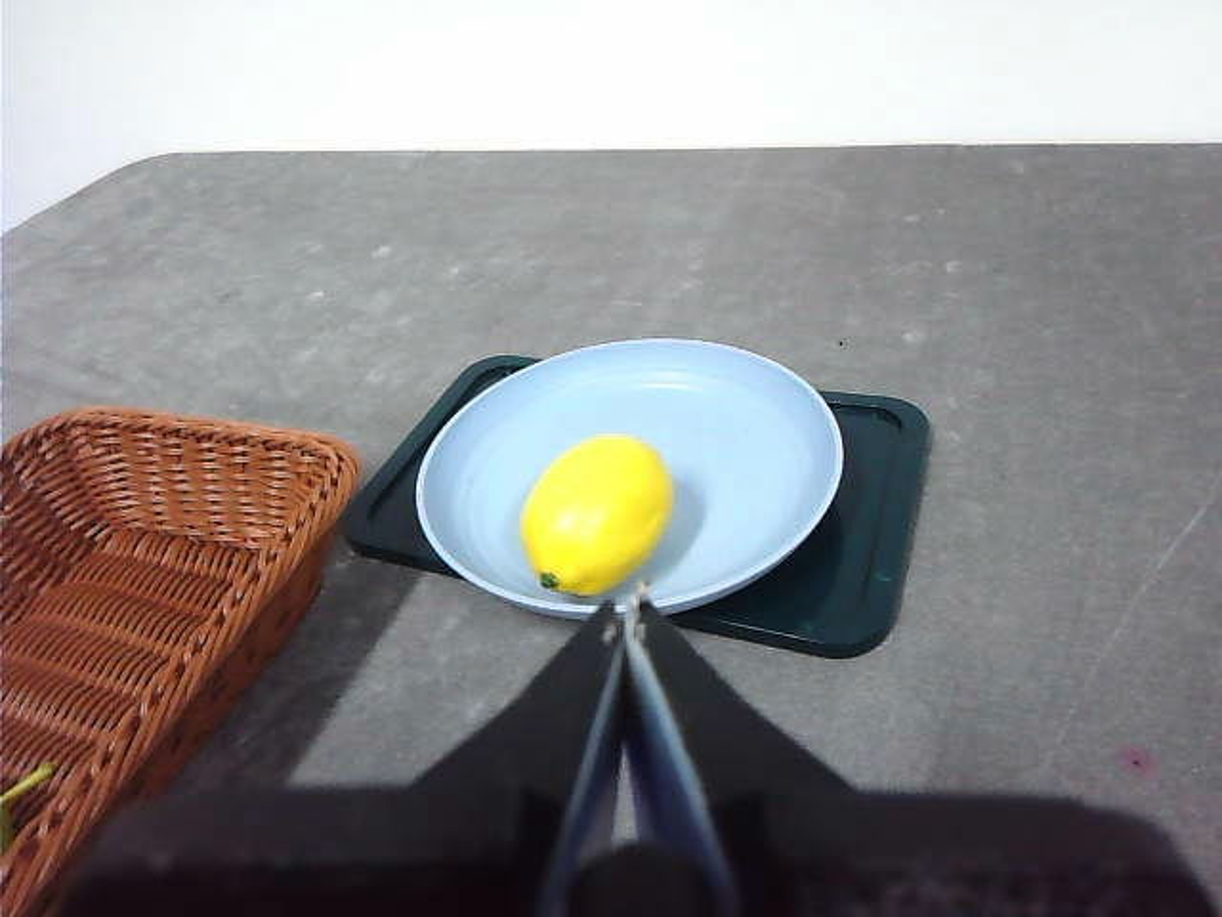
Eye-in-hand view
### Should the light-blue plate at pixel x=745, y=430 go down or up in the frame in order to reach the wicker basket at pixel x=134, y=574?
down

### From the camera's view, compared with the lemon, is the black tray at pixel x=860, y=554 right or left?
right

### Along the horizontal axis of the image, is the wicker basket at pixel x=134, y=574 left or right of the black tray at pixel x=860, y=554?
left

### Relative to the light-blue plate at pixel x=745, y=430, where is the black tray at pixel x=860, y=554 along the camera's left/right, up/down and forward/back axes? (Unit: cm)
right 4 centimetres, down 6 centimetres and back 6 centimetres

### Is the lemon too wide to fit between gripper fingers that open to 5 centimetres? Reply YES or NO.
YES

